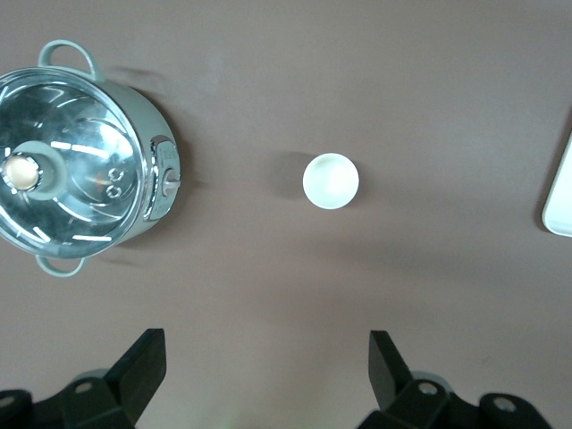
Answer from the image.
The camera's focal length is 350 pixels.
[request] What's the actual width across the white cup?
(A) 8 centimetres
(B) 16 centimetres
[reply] A
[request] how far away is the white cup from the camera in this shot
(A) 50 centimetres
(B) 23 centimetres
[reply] A
